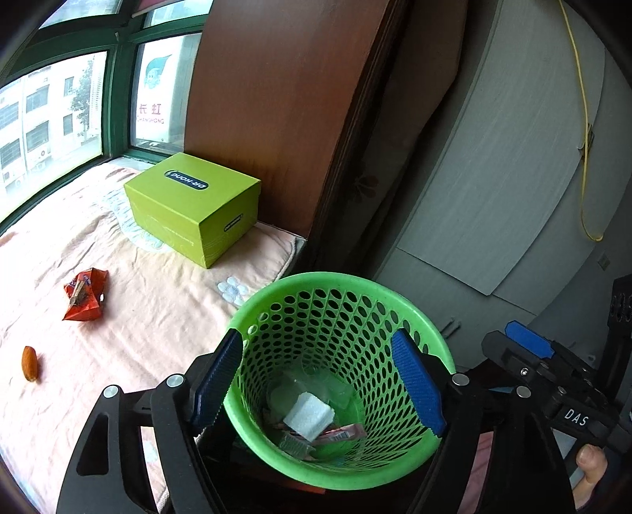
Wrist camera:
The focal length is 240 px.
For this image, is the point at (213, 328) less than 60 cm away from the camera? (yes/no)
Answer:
yes
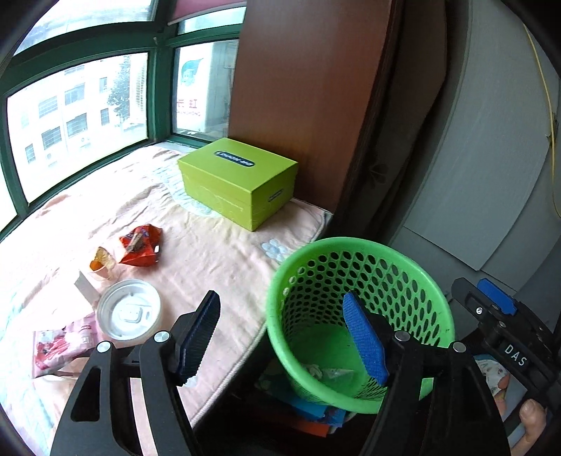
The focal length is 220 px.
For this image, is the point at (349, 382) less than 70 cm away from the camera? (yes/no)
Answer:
yes
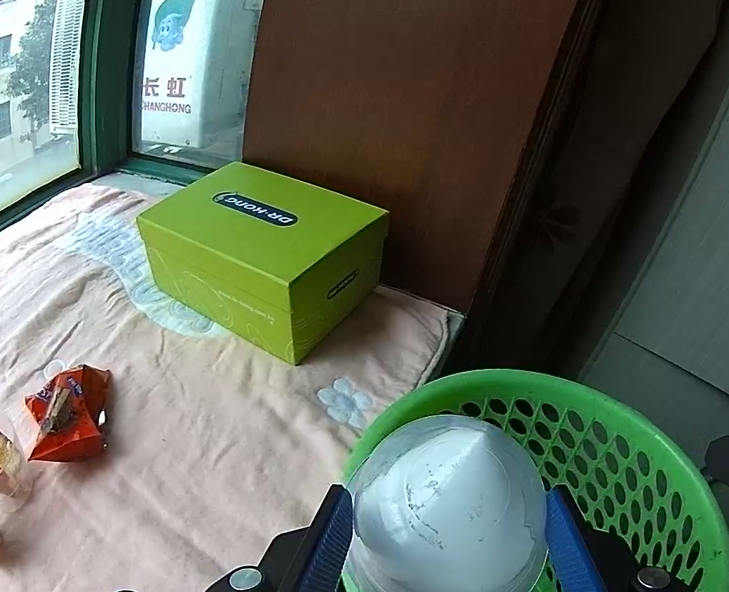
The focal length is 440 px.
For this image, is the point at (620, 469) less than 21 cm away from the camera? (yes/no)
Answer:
no
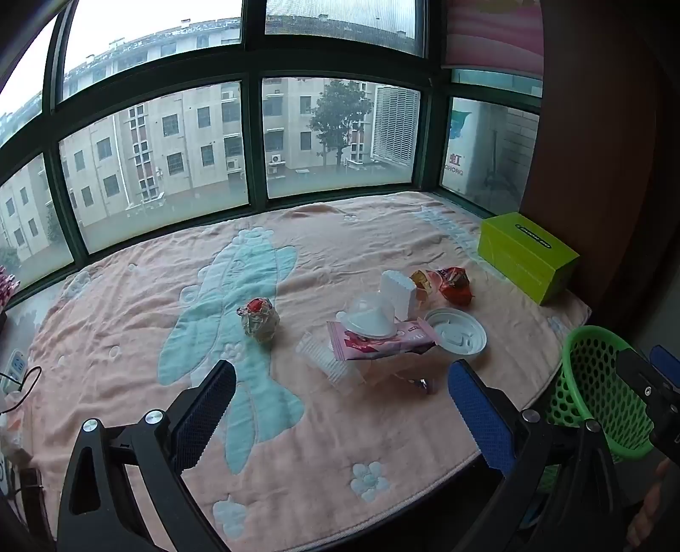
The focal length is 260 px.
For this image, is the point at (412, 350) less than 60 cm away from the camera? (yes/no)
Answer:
yes
